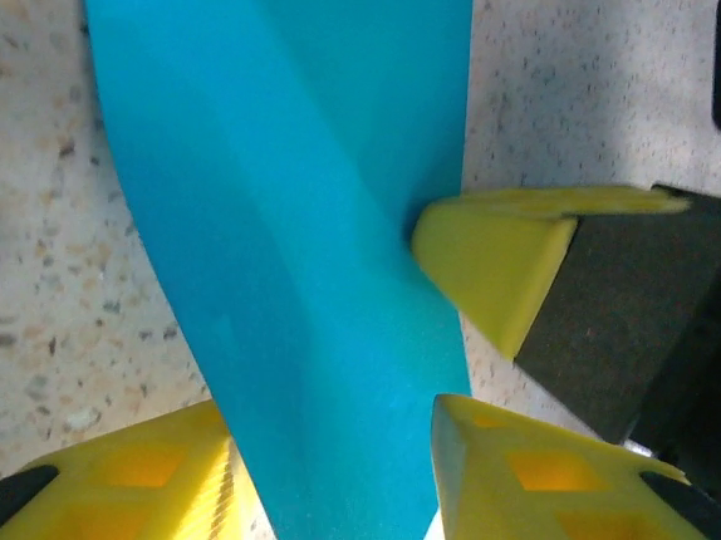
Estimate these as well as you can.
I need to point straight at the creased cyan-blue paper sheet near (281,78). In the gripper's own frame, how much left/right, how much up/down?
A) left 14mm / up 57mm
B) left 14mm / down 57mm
A
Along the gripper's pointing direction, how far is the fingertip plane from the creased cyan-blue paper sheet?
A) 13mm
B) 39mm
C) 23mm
B
